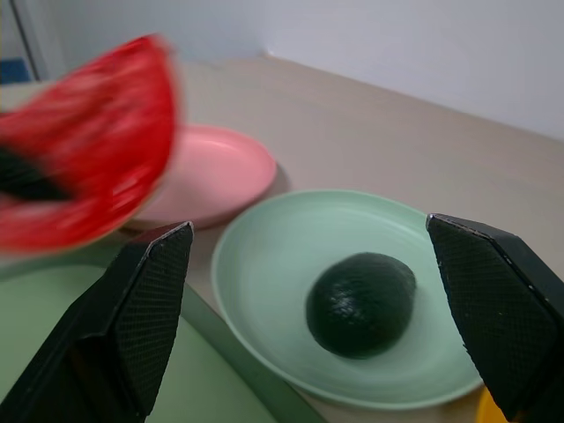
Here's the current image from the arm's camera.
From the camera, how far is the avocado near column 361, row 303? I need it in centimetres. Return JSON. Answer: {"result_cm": 18.7}
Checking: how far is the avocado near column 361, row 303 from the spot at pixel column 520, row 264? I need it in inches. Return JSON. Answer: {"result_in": 5.0}
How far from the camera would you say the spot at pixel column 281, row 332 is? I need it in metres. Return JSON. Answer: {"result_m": 0.206}
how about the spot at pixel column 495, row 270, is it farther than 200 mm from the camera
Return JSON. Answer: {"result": false}
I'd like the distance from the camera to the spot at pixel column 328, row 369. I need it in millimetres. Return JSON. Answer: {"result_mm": 188}
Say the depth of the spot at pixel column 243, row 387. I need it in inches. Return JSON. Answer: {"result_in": 7.1}
